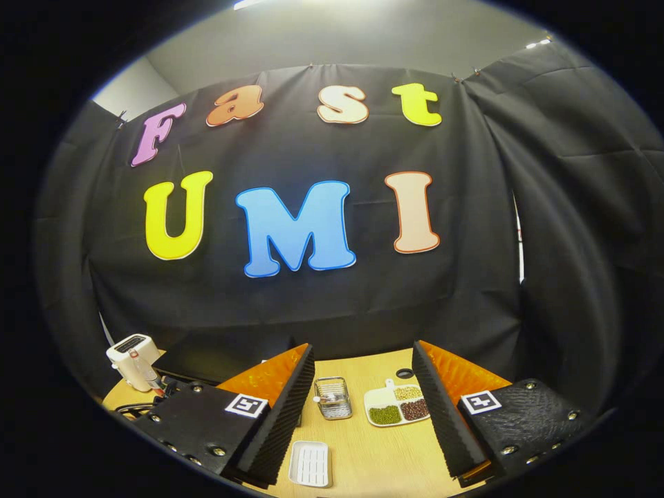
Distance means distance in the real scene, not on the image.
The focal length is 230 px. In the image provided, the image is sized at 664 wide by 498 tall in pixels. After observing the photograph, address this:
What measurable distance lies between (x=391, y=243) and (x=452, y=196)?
30.6cm

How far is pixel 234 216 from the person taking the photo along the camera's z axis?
0.651m

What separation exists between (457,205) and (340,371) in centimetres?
75.4

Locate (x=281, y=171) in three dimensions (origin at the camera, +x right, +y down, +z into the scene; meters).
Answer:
(-0.168, -0.283, 0.666)

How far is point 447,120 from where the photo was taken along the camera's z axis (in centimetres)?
67.9

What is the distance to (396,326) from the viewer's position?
693 millimetres

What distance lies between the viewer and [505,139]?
0.557 metres

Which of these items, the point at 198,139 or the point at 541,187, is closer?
the point at 541,187

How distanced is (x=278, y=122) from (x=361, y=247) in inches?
22.95

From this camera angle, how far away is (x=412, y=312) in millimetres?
695

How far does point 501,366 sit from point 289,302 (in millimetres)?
864

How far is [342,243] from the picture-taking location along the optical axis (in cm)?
69.1

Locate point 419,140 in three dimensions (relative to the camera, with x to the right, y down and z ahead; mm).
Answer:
(312, -464, 690)

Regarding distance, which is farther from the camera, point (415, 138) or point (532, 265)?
point (415, 138)

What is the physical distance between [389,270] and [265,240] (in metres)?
0.408

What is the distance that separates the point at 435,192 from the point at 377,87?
0.584 metres

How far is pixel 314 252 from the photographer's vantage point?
2.252ft

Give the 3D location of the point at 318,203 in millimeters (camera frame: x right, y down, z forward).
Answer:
(-44, -163, 683)

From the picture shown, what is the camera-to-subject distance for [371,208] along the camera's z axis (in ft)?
2.271

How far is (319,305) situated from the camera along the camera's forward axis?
0.684 meters
